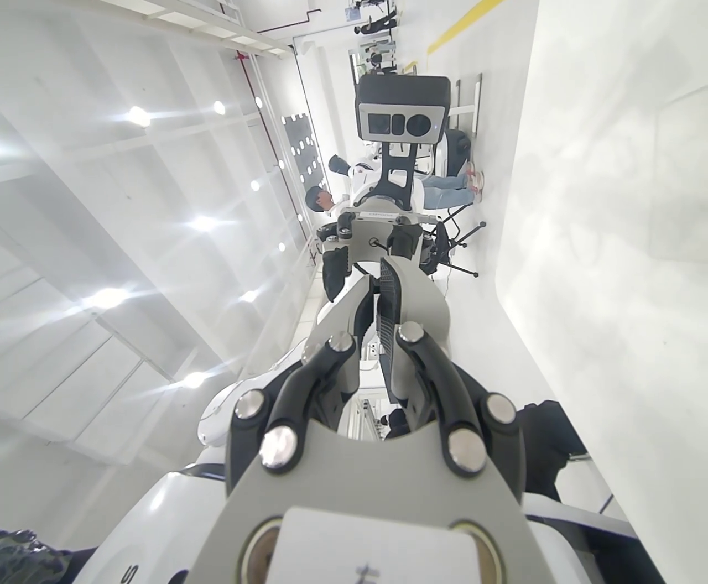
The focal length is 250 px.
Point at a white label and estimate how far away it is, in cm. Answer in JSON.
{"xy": [321, 546], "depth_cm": 4.5}
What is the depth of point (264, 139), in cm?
587.4
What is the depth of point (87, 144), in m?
3.015
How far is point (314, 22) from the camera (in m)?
5.305
